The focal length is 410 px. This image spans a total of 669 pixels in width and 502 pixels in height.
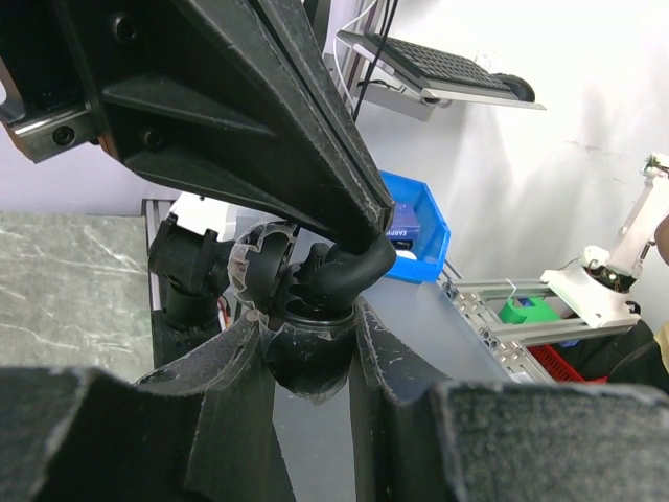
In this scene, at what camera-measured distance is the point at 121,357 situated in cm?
46.6

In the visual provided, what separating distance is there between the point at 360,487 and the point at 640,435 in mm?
56

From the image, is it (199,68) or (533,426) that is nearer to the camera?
(533,426)

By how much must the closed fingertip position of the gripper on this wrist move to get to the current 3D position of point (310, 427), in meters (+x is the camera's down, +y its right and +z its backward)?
(0.179, -0.019, -0.313)

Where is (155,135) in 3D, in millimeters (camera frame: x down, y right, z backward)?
(-35, -53, -120)

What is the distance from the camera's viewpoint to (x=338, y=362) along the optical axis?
0.101m

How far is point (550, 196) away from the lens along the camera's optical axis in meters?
1.227

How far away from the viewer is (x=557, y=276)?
85.4 centimetres

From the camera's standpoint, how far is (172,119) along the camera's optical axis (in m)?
0.116

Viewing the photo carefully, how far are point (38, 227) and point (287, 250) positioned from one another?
648 mm

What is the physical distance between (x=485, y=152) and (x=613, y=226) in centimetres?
71.6

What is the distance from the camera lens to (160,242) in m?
0.434

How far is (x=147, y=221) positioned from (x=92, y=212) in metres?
0.109

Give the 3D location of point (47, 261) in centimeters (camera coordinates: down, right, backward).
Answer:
(1.1, -38.6, -54.7)

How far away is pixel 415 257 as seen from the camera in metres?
0.781

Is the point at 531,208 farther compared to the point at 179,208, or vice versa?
the point at 531,208

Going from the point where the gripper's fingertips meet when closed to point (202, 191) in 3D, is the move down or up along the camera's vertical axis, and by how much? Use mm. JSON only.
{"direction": "up", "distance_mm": 35}

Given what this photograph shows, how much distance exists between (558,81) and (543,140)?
6.20 inches

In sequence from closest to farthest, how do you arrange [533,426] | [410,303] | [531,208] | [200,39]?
[533,426] < [200,39] < [410,303] < [531,208]

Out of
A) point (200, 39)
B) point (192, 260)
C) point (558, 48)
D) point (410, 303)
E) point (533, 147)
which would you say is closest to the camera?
point (200, 39)

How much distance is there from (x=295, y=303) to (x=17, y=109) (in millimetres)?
90

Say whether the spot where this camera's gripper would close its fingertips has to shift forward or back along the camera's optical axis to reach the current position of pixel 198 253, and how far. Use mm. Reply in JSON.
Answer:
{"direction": "forward", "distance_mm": 281}

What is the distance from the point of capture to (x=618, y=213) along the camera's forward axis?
1377 millimetres

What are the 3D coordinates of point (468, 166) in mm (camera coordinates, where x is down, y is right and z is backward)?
(-224, 350, -1053)

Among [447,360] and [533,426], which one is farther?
[447,360]

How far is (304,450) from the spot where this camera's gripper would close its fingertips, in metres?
0.349

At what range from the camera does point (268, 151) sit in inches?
4.02
